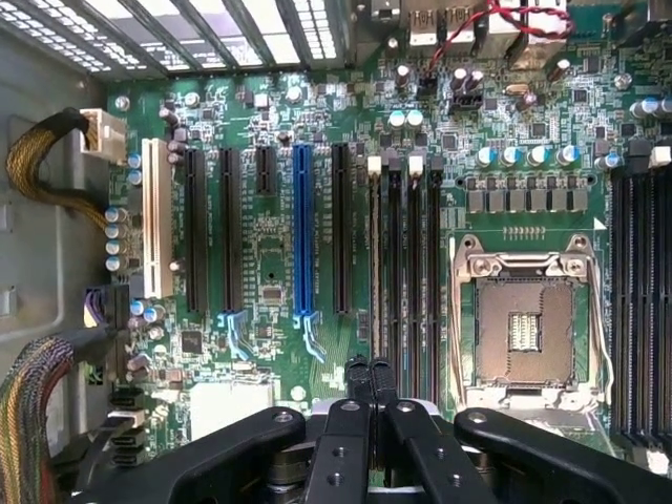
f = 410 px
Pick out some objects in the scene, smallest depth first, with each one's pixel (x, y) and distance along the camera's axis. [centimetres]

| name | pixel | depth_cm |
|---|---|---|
| cylindrical capacitor | [562, 66] | 20.1 |
| cylindrical capacitor | [644, 108] | 20.1 |
| cylindrical capacitor | [611, 161] | 20.2 |
| cylindrical capacitor | [528, 100] | 20.3 |
| cylindrical capacitor | [568, 154] | 20.5 |
| cylindrical capacitor | [474, 79] | 20.5 |
| cylindrical capacitor | [459, 76] | 20.6 |
| cylindrical capacitor | [538, 155] | 20.7 |
| cylindrical capacitor | [510, 155] | 20.7 |
| cylindrical capacitor | [402, 74] | 20.8 |
| cylindrical capacitor | [485, 156] | 20.8 |
| cylindrical capacitor | [397, 118] | 21.2 |
| black PCIe slot | [341, 186] | 21.6 |
| black RAM slot | [266, 163] | 21.9 |
| white PCI slot | [156, 172] | 21.9 |
| cylindrical capacitor | [166, 114] | 22.2 |
| black PCIe slot | [230, 189] | 22.4 |
| cylindrical capacitor | [134, 176] | 22.7 |
| cylindrical capacitor | [151, 314] | 22.9 |
| black RAM slot | [195, 224] | 22.9 |

